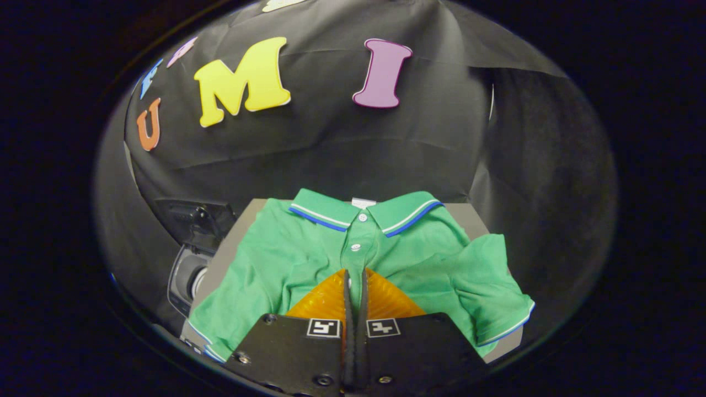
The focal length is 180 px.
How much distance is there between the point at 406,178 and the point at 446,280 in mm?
530

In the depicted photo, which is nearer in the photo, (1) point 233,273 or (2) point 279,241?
(1) point 233,273

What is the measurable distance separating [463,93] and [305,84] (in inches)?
18.08

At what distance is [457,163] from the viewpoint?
19.50 inches

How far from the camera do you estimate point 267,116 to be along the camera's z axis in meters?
0.43

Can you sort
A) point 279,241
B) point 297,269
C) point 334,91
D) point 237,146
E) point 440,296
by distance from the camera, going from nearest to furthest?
point 440,296 → point 297,269 → point 279,241 → point 334,91 → point 237,146

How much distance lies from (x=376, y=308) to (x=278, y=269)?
0.10 m

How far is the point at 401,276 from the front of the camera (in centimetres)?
13.4

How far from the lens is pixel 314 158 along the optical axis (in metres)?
0.56

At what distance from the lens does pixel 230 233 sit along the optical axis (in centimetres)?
20.3

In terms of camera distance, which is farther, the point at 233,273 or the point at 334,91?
the point at 334,91

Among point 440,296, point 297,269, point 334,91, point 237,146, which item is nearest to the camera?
point 440,296

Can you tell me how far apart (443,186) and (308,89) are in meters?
0.56

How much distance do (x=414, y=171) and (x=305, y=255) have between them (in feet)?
1.70

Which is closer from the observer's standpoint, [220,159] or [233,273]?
[233,273]

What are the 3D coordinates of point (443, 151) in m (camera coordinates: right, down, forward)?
(0.269, -0.175, 0.494)

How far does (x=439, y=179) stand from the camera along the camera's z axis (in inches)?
21.79

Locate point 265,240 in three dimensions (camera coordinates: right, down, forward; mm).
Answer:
(-100, 50, 169)

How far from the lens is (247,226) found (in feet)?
0.71

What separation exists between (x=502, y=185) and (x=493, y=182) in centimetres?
3.7

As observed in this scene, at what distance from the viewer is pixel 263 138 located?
18.97 inches

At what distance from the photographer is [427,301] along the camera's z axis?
0.11 m

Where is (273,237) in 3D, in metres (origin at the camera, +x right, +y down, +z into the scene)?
(-0.091, 0.046, 0.172)
